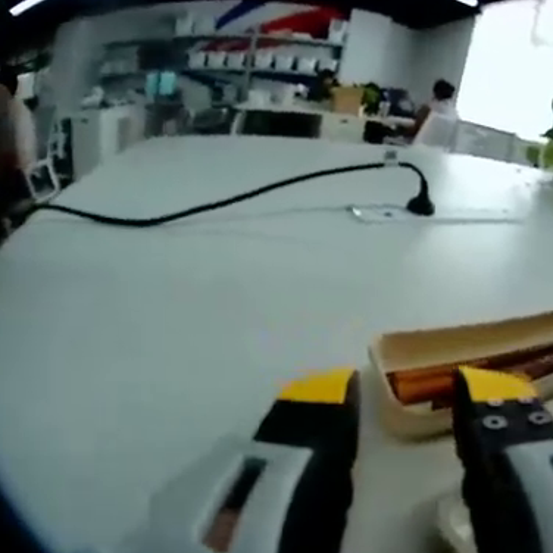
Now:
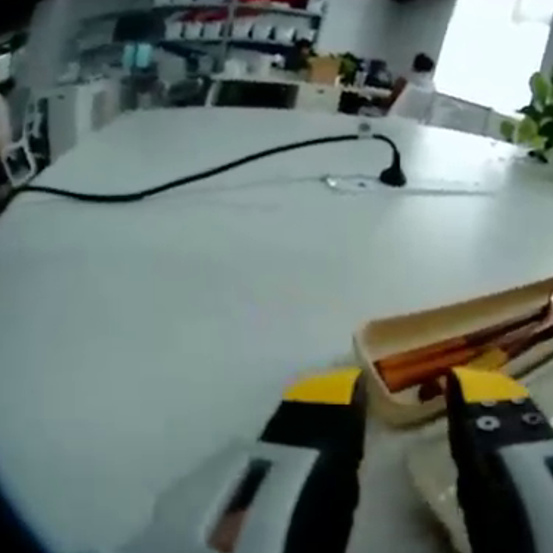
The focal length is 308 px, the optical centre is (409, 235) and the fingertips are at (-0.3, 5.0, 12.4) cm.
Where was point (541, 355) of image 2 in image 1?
out of view
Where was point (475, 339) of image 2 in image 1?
[500, 361]
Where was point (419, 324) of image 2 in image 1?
[440, 343]
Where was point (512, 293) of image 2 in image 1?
[541, 318]
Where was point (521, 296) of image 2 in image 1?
[551, 322]
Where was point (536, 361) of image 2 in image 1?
out of view
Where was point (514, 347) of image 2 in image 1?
[540, 369]
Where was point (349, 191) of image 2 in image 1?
[375, 221]
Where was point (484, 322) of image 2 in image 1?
[511, 346]
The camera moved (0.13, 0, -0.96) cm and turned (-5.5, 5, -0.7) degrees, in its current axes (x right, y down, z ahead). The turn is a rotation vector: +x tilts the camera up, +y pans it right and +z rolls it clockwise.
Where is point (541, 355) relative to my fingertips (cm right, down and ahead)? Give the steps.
Same point in image 1: out of view, so can't triangulate
Depth by eye ~ 15.9 cm
Right of the camera ~ 7.8 cm
Down from the camera ~ 7.0 cm
From the fingertips = (right, down, depth) - fingertips = (7.8, 7.0, 15.9) - (-0.3, 5.0, 12.4) = (8.1, 2.0, 3.5) cm
Between the fingers? no
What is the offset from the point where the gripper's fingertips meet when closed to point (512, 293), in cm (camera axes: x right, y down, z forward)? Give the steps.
Same point in image 1: (541, 318)
Lens distortion: too large to triangulate
Depth by eye ~ 20.1 cm
Right of the camera ~ 7.1 cm
Down from the camera ~ 4.0 cm
From the fingertips = (right, down, depth) - fingertips = (7.1, 4.0, 20.1) - (-0.3, 5.0, 12.4) = (7.4, -1.0, 7.7) cm
Between the fingers? no
